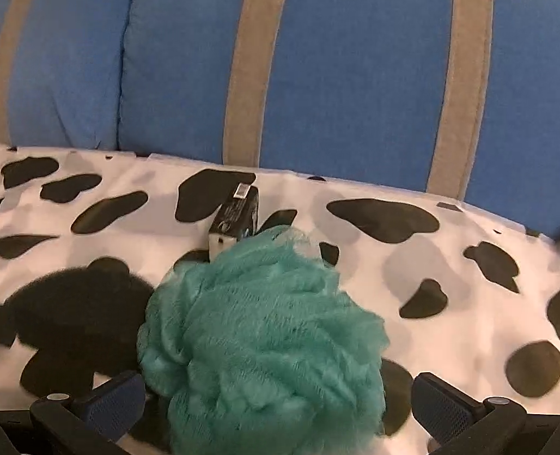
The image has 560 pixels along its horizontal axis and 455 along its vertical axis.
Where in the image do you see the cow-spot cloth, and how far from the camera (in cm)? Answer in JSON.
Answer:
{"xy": [475, 290], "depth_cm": 29.2}

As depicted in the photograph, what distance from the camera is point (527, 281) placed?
1.088 feet

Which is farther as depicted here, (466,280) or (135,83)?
(135,83)

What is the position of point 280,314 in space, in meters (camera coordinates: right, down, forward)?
(0.000, 0.035, 0.163)

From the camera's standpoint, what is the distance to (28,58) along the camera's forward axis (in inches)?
18.26

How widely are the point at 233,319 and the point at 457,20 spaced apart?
1.212ft

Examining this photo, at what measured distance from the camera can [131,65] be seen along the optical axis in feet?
1.512

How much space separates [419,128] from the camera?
38.8cm

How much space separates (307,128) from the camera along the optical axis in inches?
16.51

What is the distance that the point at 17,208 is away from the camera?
0.382 m

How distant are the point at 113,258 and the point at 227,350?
231 mm

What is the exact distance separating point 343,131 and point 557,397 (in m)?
0.314

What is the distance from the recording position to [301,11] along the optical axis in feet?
1.270

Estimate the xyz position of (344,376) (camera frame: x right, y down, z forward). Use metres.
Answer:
(0.027, 0.061, 0.160)

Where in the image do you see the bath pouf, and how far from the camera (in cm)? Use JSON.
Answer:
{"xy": [264, 356], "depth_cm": 15.2}

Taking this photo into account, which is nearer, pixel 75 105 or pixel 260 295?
pixel 260 295

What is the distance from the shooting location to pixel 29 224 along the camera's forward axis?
366 mm

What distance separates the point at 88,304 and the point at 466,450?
238 millimetres

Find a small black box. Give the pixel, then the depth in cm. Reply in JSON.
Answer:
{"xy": [237, 219], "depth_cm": 32.8}
